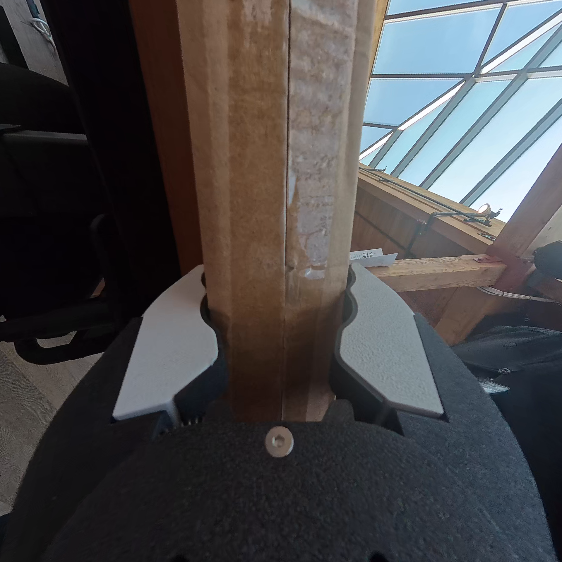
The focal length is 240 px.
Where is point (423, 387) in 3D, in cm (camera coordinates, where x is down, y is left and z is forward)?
(2.9, -3.9, 6.4)

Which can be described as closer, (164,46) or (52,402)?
(164,46)

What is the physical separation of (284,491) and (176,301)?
0.243 feet

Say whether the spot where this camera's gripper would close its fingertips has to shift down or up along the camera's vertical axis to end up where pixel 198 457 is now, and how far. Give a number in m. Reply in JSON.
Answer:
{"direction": "down", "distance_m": 0.045}

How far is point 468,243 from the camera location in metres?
2.320

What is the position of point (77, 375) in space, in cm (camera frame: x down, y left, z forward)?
(49.4, 106.8, 123.9)

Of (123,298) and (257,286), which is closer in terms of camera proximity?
(257,286)

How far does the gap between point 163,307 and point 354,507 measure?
83 mm

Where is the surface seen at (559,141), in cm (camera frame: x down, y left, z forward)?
(-166.7, -332.5, 281.8)

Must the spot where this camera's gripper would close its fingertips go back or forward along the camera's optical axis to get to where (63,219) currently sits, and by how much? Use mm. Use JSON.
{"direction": "forward", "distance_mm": 242}

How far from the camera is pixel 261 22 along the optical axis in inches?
2.41

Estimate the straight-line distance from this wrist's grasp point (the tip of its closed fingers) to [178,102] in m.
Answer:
0.125

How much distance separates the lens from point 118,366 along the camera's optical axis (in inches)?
2.73

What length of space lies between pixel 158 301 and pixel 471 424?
106mm

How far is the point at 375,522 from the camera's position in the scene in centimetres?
3.9

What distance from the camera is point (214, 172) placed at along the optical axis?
73 millimetres

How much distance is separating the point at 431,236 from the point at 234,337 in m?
3.604

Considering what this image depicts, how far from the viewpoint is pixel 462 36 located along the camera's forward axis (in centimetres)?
390.9

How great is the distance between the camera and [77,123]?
43.5cm

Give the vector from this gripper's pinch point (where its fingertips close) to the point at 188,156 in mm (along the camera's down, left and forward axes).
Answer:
(-81, 67, 27)

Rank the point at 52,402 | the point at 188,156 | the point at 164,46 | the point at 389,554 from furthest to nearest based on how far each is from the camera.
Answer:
the point at 52,402, the point at 188,156, the point at 164,46, the point at 389,554

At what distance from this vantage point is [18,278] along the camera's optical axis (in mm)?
394

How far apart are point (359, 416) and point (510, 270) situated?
2.422 metres

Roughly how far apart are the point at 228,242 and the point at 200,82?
0.147 feet

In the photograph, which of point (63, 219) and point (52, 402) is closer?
point (63, 219)

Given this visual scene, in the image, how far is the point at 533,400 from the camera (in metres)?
0.231

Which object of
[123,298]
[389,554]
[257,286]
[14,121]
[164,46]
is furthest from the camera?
[14,121]
